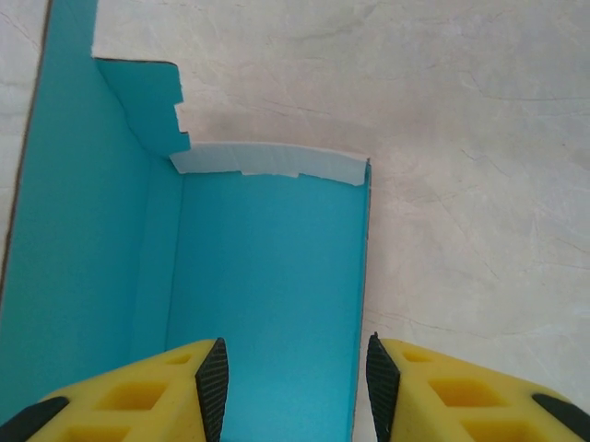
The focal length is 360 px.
Question: Checking: how far is the surface at 125,261 from my camera right now (centimetres)?
Answer: 19.2 cm.

Question: Checking: how far is the surface at 311,331 from my camera right now (centimetres)?
Answer: 22.9 cm.

Question: Checking: how far is the surface at 188,87 from my camera right now (centimetres)?
Answer: 26.1 cm.

Question: Checking: how far is the surface at 554,349 from my camera right now (centimetres)?
Answer: 20.3 cm.

Question: Checking: how far is the surface at 521,112 from my camera right now (centimetres)?
Answer: 21.7 cm.

Question: Checking: how far is the surface at 171,71 from my camera right now (centimetres)?
Answer: 16.4 cm.

